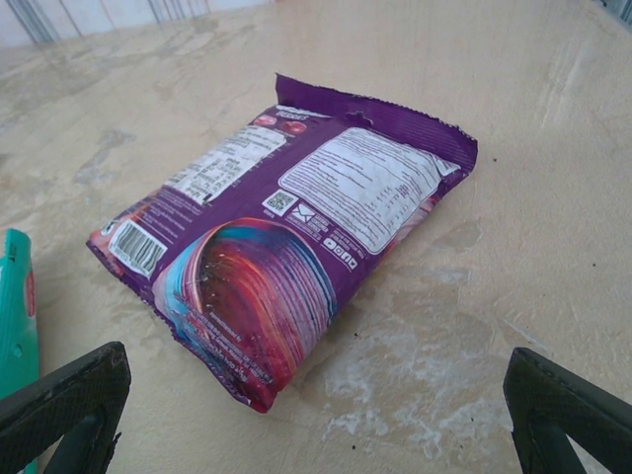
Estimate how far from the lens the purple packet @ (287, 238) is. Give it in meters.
About 0.160 m
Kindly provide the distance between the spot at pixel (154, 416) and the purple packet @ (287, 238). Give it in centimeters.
About 9.0 cm
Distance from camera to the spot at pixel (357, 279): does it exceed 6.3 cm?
Yes
